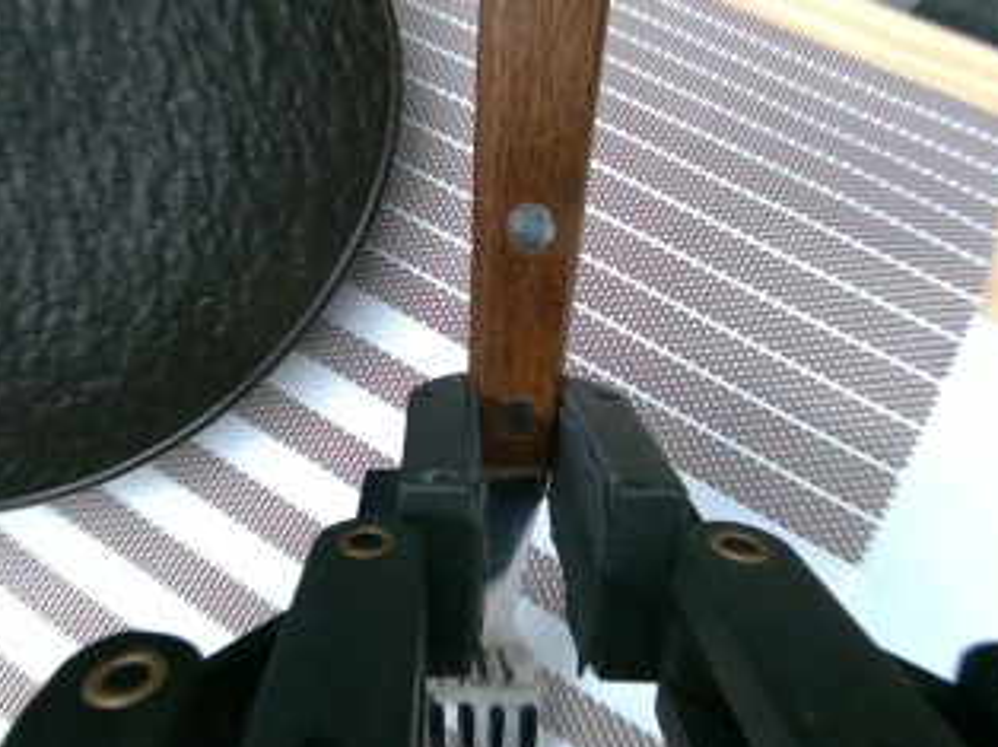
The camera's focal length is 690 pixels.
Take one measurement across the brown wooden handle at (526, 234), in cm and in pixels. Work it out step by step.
Physical size ~ 1.2 cm
Edge pixels: (474, 231), (576, 238)
Size in the image = sqrt((576 - 474)**2 + (238 - 231)**2) = 102 px
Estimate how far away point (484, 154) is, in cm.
7.7
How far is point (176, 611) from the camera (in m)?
0.172
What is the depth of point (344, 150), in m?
0.178
